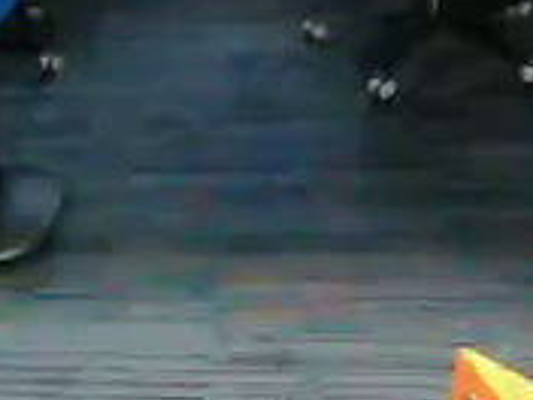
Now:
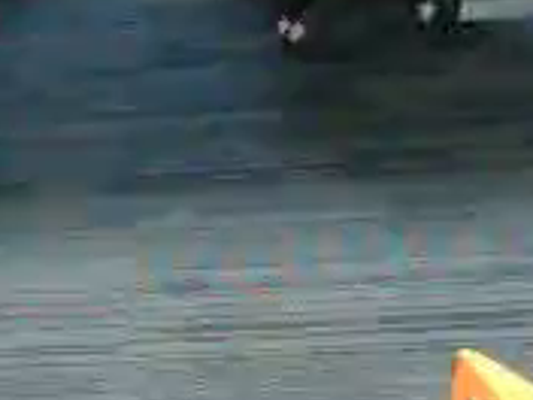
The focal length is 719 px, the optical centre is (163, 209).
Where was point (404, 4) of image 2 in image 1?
[507, 66]
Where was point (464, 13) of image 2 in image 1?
out of view
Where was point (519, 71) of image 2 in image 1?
out of view
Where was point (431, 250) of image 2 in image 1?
out of view
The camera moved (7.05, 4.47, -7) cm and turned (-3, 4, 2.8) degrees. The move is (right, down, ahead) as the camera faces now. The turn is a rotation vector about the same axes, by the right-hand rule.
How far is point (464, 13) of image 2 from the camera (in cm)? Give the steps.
In image 1: out of view, so can't triangulate
Estimated depth ≈ 179.2 cm
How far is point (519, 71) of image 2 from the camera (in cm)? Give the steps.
In image 1: out of view, so can't triangulate
Estimated depth ≈ 169.3 cm
